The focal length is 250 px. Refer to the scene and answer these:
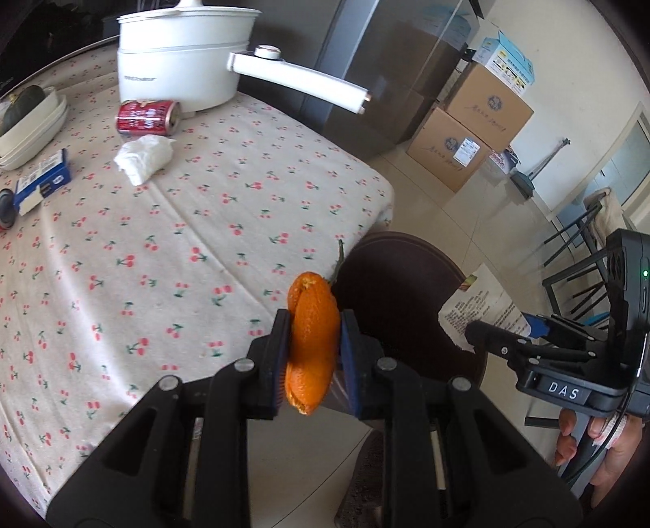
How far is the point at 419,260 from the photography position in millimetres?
350

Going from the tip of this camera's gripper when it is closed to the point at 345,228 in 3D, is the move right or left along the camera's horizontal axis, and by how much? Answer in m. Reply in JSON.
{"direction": "right", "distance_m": 0.032}

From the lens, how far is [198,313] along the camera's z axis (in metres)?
0.166

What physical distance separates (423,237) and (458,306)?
2.267ft

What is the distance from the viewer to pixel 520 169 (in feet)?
5.399

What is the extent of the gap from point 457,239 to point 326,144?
75.3cm

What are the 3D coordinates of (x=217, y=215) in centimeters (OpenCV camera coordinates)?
(-9.1, -3.8, 22.1)

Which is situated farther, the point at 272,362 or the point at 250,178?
the point at 250,178

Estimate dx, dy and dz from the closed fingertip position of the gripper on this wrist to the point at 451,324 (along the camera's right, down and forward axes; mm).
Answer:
(100, 15, 27)

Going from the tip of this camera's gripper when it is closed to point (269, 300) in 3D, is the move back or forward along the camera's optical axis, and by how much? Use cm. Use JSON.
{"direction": "forward", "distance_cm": 5.7}

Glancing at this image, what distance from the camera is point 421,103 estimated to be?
0.829 metres

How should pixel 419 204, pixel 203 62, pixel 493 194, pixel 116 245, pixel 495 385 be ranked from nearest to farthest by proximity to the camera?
pixel 116 245 < pixel 203 62 < pixel 495 385 < pixel 419 204 < pixel 493 194

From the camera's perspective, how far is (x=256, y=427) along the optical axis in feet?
1.250

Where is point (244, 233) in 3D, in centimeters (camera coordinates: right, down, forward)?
(-6.2, -2.0, 21.8)

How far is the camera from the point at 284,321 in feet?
0.355

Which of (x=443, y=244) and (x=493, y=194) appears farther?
(x=493, y=194)

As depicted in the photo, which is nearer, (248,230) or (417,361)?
(248,230)

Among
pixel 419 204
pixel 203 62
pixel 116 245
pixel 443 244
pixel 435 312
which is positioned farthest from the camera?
pixel 419 204

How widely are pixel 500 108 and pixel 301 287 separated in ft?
3.848

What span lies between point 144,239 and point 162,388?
0.557 ft

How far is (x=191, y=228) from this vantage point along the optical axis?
0.205 metres

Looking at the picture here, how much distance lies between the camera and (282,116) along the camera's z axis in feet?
1.212

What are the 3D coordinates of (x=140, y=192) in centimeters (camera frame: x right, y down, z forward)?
(-18.1, -6.6, 20.9)

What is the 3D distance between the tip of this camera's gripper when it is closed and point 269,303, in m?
0.066

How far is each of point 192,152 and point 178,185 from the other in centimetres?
6.5

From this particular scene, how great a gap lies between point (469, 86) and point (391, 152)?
494 millimetres

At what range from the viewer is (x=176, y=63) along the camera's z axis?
0.708ft
